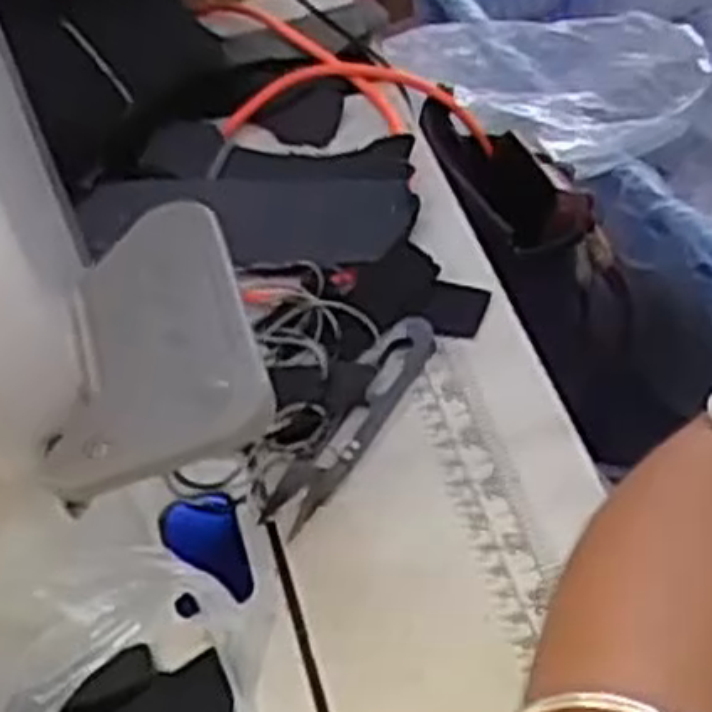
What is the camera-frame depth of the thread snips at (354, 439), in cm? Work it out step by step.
Edges: (417, 317), (272, 520)
Actual span across the view ≈ 9.7 cm
Apparent span = √((417 − 272)² + (520 − 317)²) = 249 px
Focal length ≈ 1170 px
Depth = focal length × actual span ÷ apparent span = 1170 × 9.7 ÷ 249 = 45.6 cm
